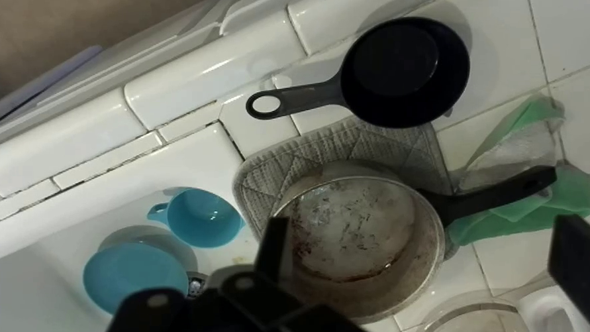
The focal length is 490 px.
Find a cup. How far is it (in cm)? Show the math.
Position in the image: (204, 221)
Opposite edges: (171, 198), (231, 239)
Apparent size = √((231 − 171)² + (239 − 198)²) = 73 px
True size ≈ 9.4 cm
Distance = focal length × true size ÷ apparent size = 490 × 9.4 ÷ 73 = 63.1 cm
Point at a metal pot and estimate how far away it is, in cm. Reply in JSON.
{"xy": [366, 242], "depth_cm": 49.1}
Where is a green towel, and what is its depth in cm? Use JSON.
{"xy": [516, 146], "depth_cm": 43.3}
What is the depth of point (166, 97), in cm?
41.7
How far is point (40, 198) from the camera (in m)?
0.454
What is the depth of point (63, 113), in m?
0.426
